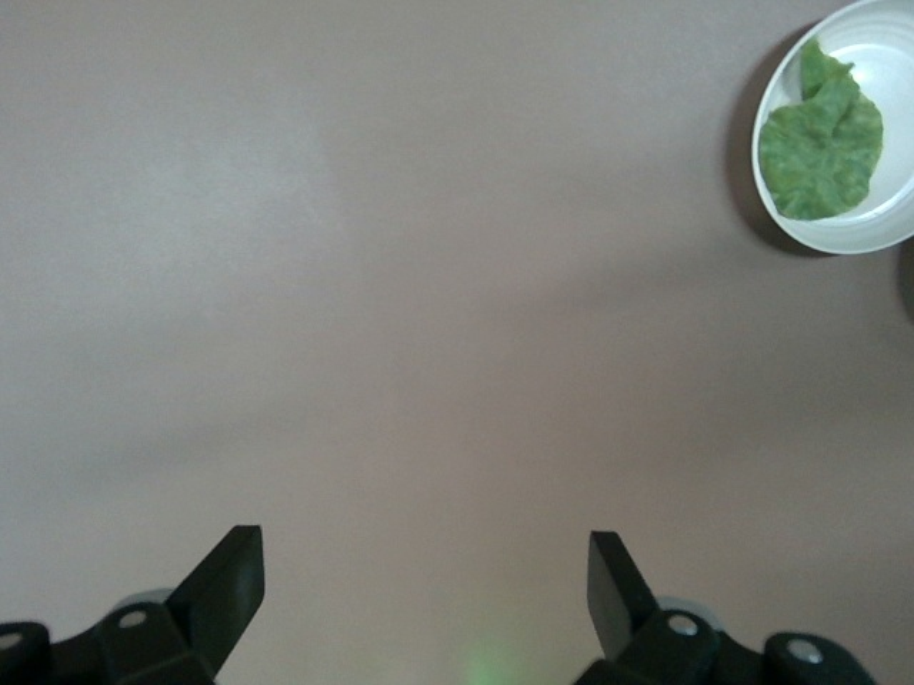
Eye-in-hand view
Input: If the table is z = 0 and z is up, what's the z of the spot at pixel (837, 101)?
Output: approximately 2.7 cm
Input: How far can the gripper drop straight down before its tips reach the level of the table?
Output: approximately 36.1 cm
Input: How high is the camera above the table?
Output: approximately 50.0 cm
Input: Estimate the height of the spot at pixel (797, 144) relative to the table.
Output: approximately 1.6 cm
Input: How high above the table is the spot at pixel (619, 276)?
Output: approximately 0.0 cm
